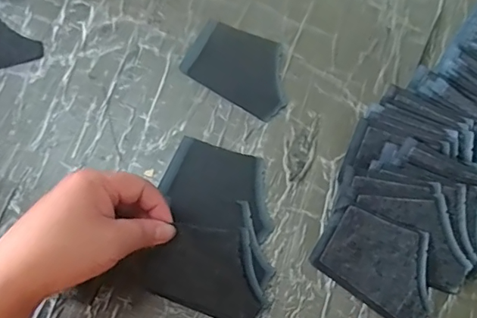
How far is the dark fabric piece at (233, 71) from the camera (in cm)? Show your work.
Edge pixels: (188, 49), (285, 106)
Real span ≈ 10.8 cm
Span in the image = √((285 − 188)² + (106 − 49)²) = 113 px
Focal length ≈ 460 px
Distance from the camera = focal length × real span / span in the image = 460 × 10.8 / 113 = 44.0 cm
